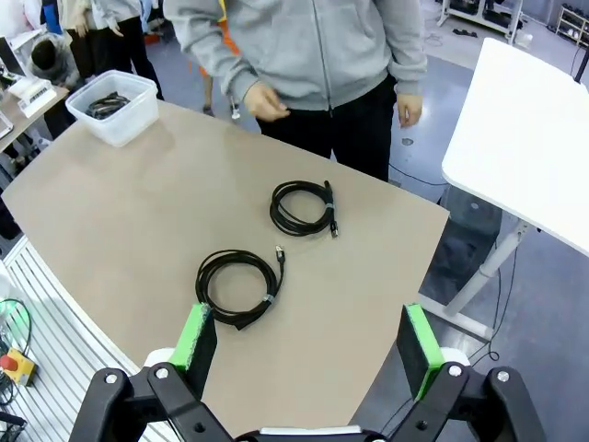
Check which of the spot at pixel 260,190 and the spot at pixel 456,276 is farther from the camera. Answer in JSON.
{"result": "spot at pixel 456,276"}
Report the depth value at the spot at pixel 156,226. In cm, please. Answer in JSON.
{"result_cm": 67.9}
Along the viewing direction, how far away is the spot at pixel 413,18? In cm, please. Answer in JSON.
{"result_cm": 60.8}
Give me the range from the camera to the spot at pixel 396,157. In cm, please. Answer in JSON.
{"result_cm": 201.5}
